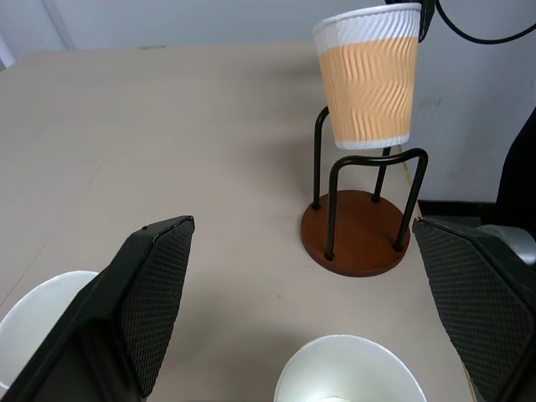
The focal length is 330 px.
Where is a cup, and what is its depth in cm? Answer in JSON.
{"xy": [365, 45], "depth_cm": 21.3}
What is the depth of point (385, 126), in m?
0.240
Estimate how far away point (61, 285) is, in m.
0.214
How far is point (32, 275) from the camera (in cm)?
31.4
